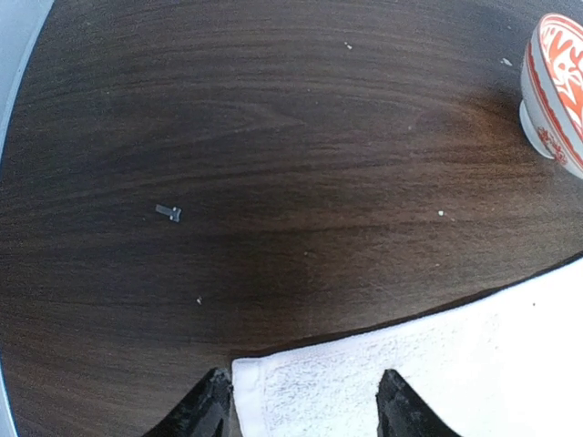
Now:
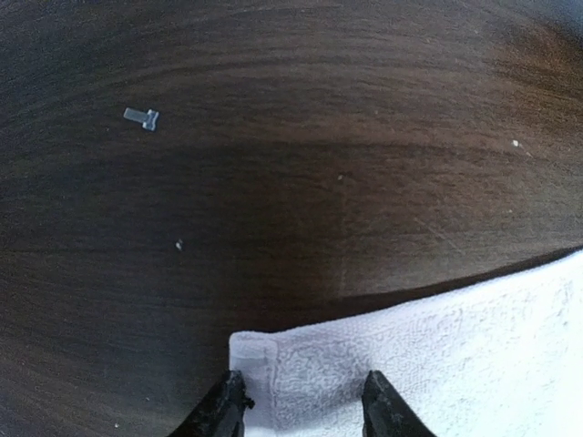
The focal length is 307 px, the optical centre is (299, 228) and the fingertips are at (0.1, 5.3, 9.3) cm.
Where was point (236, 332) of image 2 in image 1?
[236, 358]
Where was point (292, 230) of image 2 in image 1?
[275, 289]
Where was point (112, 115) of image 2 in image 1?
[146, 208]
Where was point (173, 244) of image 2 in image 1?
[195, 300]
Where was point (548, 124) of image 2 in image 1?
[473, 192]
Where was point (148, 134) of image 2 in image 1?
[174, 224]
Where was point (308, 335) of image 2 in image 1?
[288, 359]
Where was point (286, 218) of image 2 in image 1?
[270, 282]
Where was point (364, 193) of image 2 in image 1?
[323, 262]
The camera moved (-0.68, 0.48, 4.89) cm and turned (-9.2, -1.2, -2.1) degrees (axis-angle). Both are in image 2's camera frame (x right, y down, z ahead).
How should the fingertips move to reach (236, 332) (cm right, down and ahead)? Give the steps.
In image 1: (236, 358)
Lens distortion: too large to triangulate
Estimated depth: about 9.5 cm
Right of the camera: about -2.0 cm
Down from the camera: about 3.4 cm
Offset = (right, down, depth) - fingertips = (-2.0, 3.4, 9.5) - (0.1, 5.3, 9.3) = (-2.1, -1.9, 0.2) cm
Would closing now pinch that exact spot? maybe
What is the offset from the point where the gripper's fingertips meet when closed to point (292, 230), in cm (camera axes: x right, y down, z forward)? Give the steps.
In image 1: (275, 289)
Lens distortion: too large to triangulate
Estimated depth: about 9.5 cm
Right of the camera = (x - centre x) * depth / focal length = (292 - 299) * 9.5 / 307 = -0.2 cm
Down from the camera = (y - centre y) * depth / focal length = (230 - 228) * 9.5 / 307 = 0.1 cm
Offset = (right, down, depth) - fingertips = (-0.2, 0.1, 9.5) - (0.1, 5.3, 9.3) = (-0.3, -5.2, 0.2) cm
Would closing now pinch that exact spot? no
